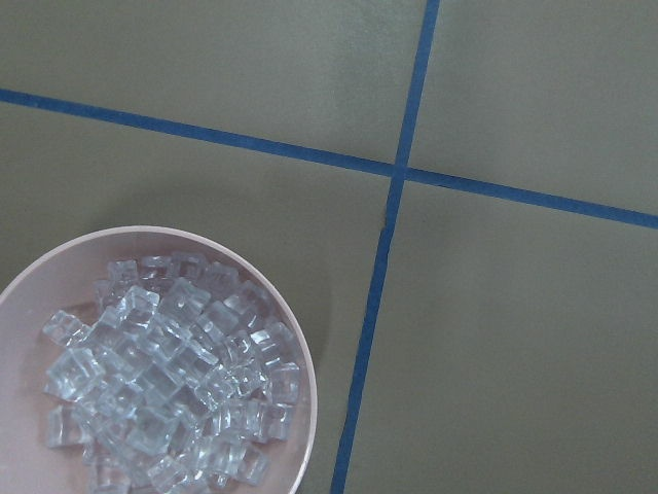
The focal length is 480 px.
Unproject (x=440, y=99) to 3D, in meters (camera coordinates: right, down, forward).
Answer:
(0.085, -0.113, 0.368)

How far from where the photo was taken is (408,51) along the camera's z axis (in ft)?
1.213

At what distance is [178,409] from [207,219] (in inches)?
5.48

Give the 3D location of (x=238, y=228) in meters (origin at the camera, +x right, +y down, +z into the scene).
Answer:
(-0.071, -0.013, 0.367)

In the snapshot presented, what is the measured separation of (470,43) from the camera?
37.0 centimetres

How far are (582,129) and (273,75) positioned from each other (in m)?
0.242

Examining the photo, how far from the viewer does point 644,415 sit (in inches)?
14.11

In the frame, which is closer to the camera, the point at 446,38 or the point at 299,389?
the point at 299,389

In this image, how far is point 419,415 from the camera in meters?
0.360

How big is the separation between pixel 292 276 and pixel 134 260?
11.3cm

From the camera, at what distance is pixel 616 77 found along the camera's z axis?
367 millimetres

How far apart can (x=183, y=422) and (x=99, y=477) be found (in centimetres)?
7.1

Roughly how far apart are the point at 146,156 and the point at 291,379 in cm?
20.4

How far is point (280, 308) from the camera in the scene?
285 millimetres

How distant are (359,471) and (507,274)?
187 millimetres

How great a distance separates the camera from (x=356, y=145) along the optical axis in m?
0.368

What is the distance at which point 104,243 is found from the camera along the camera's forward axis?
283 mm

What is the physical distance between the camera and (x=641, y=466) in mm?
357

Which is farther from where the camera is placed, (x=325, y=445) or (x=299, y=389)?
(x=325, y=445)

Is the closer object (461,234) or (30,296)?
(30,296)

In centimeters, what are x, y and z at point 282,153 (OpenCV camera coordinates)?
(-3.7, -7.1, 36.8)
